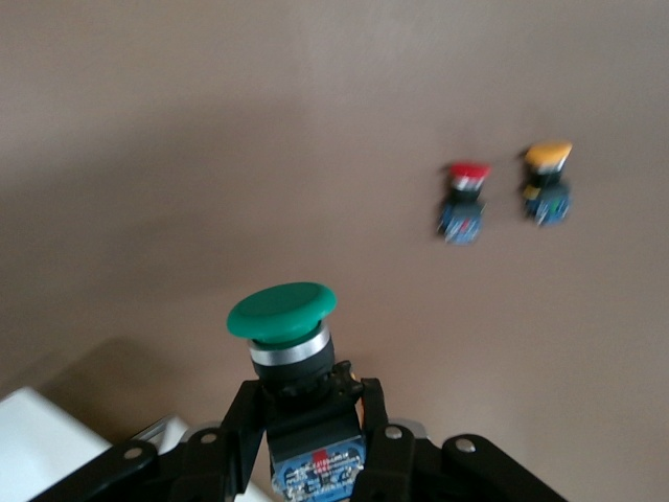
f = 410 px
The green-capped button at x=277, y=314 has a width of 4 centimetres.
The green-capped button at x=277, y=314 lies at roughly 13 centimetres from the camera.
